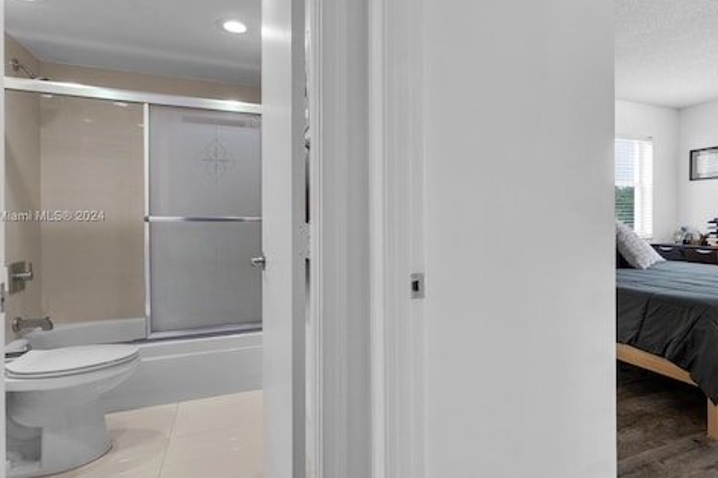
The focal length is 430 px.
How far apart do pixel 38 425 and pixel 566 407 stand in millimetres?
2134

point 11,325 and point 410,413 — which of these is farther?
point 11,325

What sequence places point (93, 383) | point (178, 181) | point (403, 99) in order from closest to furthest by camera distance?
point (403, 99) < point (93, 383) < point (178, 181)

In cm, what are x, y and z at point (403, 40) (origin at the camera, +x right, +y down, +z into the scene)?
(11, -51, 106)

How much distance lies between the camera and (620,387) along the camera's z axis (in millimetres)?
2574

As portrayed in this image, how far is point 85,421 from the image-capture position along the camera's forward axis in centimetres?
206

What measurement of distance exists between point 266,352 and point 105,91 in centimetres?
227

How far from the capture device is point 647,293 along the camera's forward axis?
233cm

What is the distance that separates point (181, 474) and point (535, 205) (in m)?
1.79

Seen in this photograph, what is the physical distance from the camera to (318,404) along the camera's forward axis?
1.14m

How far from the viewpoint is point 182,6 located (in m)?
2.45

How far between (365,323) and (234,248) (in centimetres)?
263

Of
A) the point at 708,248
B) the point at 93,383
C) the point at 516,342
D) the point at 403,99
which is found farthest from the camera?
the point at 708,248

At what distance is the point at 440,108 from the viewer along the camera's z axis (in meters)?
1.16

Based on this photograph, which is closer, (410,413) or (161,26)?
(410,413)

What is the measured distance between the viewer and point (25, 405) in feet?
6.54

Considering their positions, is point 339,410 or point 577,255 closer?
point 339,410

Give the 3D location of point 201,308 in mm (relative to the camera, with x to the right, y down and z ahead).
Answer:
(-1187, 524, 3419)

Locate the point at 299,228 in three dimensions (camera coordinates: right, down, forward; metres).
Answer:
(-0.16, -0.03, 1.20)

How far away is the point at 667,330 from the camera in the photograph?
2.16 metres

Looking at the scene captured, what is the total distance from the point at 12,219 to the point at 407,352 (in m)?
2.80

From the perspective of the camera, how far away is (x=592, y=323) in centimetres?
140

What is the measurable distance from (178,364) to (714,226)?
546 cm
